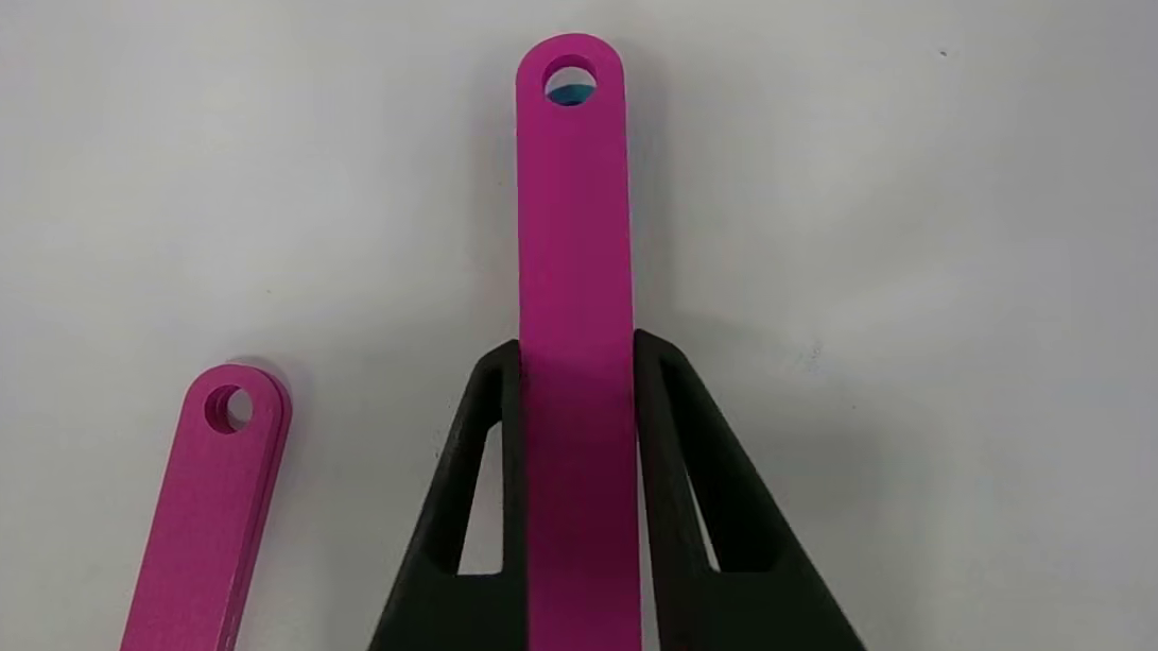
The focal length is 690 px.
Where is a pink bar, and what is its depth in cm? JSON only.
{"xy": [570, 192], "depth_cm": 12.0}
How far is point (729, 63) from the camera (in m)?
0.136
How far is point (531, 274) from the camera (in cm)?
11.9
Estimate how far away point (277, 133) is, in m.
0.140
